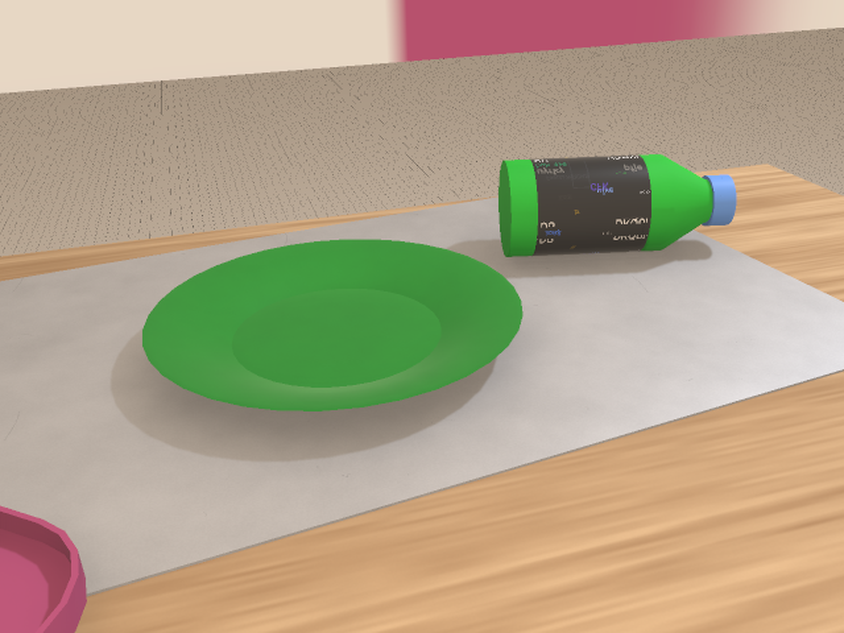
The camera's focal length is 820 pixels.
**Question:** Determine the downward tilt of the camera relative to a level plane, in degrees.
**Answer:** 27

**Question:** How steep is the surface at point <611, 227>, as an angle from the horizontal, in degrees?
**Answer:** 83

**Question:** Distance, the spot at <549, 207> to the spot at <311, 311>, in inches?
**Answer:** 5.7

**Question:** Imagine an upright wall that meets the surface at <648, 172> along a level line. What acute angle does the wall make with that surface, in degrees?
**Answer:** 59

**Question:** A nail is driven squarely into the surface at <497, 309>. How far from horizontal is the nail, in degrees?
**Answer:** 72

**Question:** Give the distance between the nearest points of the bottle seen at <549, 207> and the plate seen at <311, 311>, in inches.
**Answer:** 1.2

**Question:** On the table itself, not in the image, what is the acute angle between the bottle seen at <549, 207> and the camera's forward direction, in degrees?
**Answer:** 88

